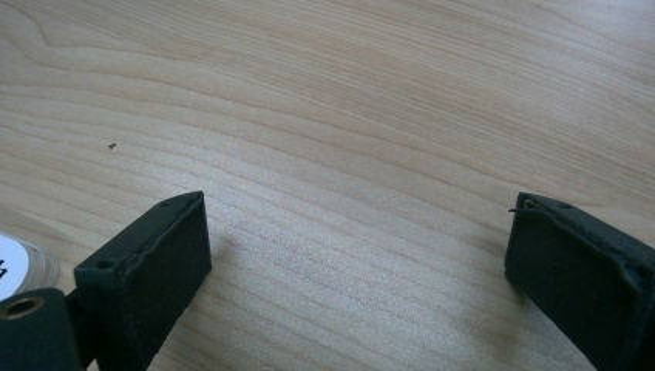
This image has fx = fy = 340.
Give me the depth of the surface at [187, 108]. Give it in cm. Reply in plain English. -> The surface at [187, 108] is at a depth of 12.5 cm.
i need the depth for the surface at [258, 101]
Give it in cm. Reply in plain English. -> The distance from the camera to the surface at [258, 101] is 12.7 cm.
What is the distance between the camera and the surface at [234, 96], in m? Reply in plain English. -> The camera is separated from the surface at [234, 96] by 0.128 m.
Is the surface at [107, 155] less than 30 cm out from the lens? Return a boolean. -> true
